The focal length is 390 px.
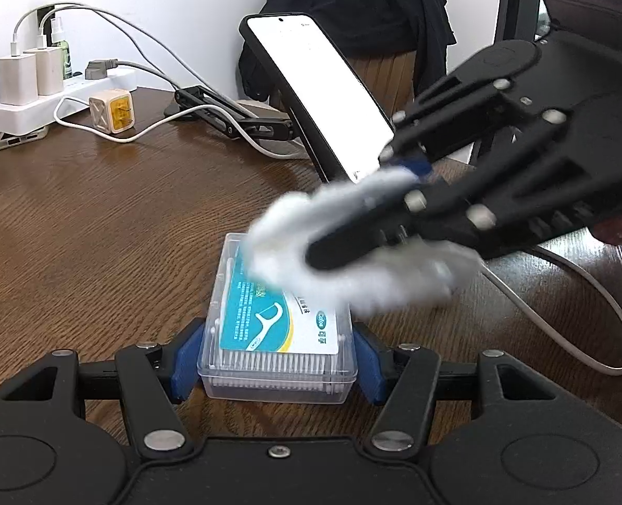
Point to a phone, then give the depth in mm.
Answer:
(315, 88), 268 mm

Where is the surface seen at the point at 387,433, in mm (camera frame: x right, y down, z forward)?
(14, 33, 65)

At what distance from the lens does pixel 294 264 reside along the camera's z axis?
0.166 metres

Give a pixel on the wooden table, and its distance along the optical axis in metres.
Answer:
(60,229), 0.232 metres

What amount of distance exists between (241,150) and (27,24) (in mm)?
480

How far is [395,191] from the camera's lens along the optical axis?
0.154 metres

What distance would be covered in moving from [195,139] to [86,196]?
0.134 metres

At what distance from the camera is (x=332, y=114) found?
0.884 feet

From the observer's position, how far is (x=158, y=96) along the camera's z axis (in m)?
0.479

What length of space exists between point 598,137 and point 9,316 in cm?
28.4

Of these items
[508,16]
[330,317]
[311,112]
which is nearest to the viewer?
[330,317]

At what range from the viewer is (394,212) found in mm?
152

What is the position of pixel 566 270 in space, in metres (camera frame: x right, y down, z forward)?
(0.195, 0.016, 0.249)

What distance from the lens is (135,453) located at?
58mm

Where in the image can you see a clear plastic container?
(276, 338)

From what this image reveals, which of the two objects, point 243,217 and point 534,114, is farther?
point 243,217

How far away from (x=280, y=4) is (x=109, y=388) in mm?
1691

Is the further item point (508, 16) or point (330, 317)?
point (508, 16)

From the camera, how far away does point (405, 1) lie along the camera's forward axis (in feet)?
4.610

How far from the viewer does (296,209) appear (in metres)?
0.162
